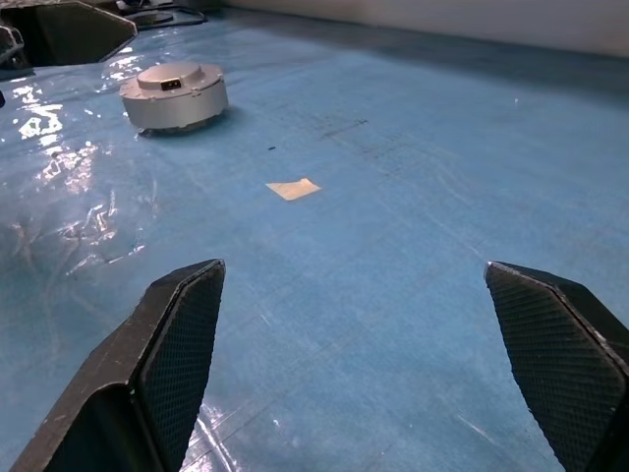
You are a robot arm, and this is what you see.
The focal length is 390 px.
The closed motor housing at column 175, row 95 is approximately 88 mm in width.
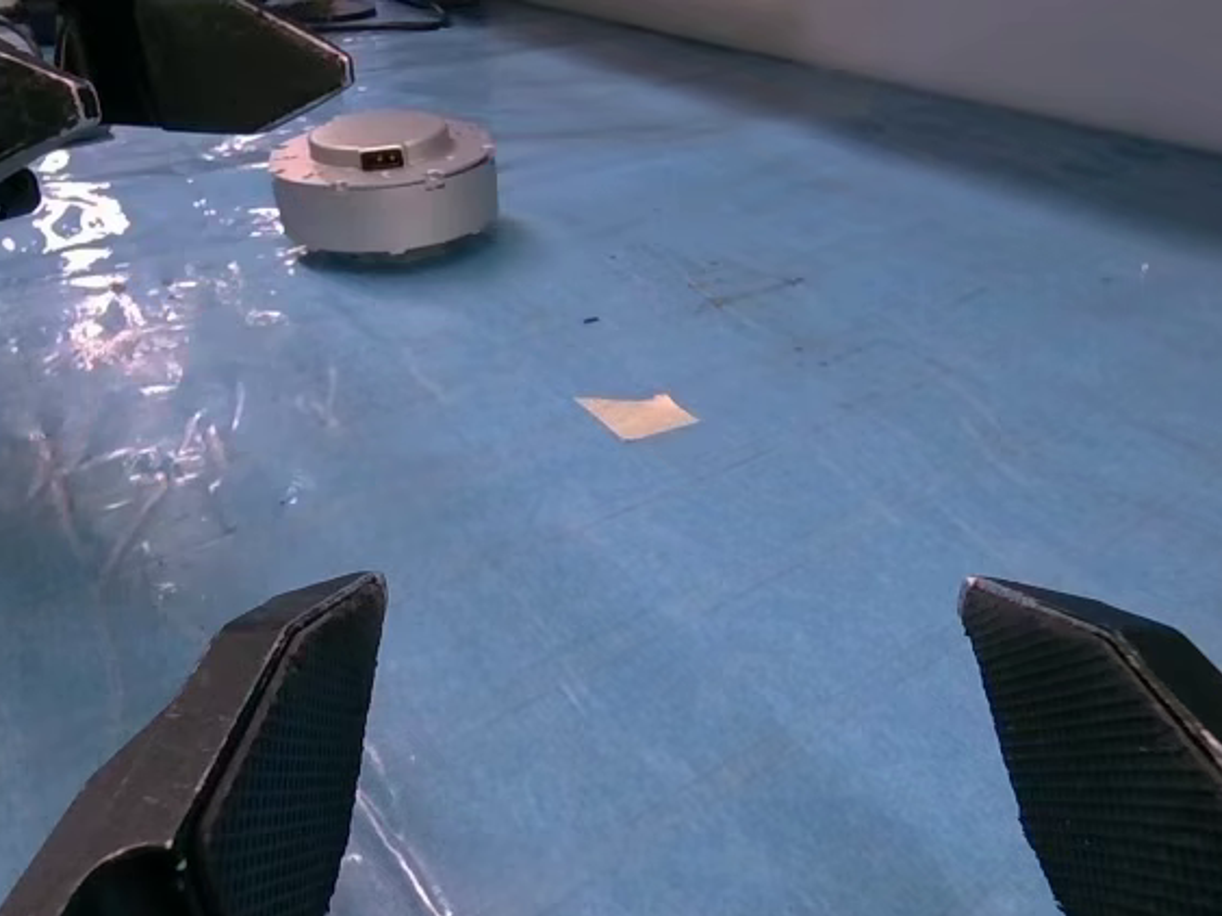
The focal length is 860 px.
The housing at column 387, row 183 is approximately 86 mm in width.
